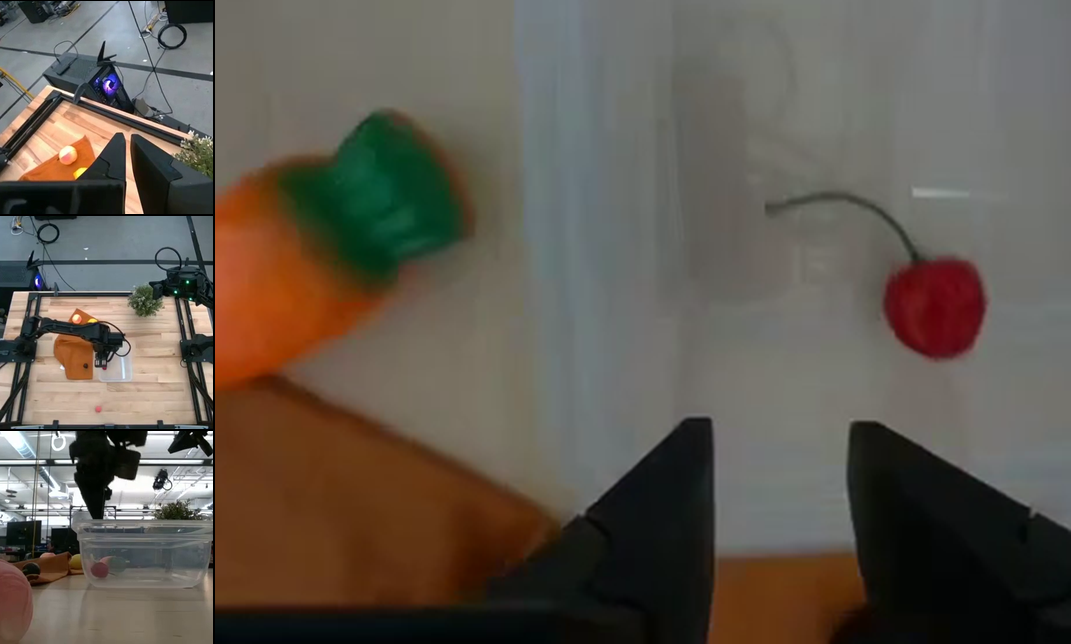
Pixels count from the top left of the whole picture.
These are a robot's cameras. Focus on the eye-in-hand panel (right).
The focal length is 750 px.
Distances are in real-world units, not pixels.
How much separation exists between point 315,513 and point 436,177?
9.7cm

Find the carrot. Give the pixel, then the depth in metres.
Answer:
(259, 286), 0.157 metres

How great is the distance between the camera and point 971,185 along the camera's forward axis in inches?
7.23

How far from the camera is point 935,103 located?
18.0cm

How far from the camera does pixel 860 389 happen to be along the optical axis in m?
0.20

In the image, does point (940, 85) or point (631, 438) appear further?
point (631, 438)

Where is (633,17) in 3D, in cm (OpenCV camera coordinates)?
(-0.2, -7.1, 17.8)

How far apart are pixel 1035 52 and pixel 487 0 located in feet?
0.43

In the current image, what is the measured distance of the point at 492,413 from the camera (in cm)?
20.0

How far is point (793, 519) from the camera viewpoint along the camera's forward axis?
0.670 feet

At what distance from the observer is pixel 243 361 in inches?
6.54

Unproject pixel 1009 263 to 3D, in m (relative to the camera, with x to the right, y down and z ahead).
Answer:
(0.096, -0.015, 0.188)

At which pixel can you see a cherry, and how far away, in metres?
(935, 308), 0.168 metres

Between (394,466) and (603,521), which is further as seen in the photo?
(394,466)

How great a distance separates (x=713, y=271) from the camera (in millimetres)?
190

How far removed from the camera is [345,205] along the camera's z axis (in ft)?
0.52

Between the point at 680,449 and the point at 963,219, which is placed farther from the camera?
the point at 963,219

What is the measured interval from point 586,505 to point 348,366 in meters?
0.07

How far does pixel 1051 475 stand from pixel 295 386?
205mm
